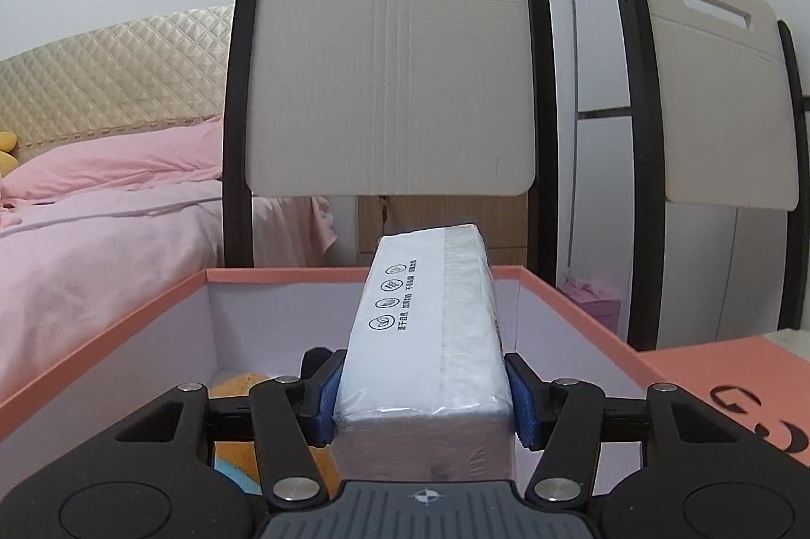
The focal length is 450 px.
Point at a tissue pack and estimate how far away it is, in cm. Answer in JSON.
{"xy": [425, 331], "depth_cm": 13.8}
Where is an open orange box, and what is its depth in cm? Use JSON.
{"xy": [137, 319], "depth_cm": 25.3}
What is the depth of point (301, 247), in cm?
85.4
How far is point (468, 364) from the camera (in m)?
0.121
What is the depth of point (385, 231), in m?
0.847
